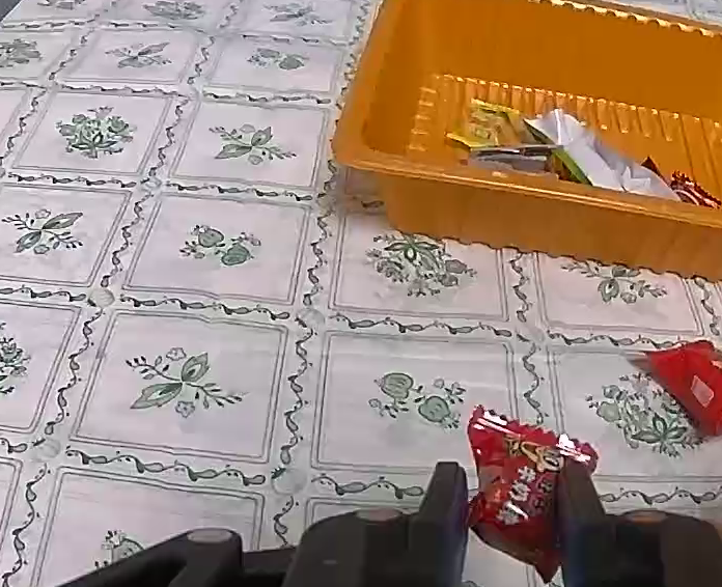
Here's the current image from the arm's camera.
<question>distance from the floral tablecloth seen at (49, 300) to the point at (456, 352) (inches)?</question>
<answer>about 7.7 inches</answer>
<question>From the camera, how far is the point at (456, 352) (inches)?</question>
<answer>about 13.5 inches</answer>
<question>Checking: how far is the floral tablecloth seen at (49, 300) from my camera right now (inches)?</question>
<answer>about 13.9 inches</answer>
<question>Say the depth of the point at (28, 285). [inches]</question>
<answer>about 14.1 inches</answer>
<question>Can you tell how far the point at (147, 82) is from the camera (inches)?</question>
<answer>about 19.0 inches</answer>
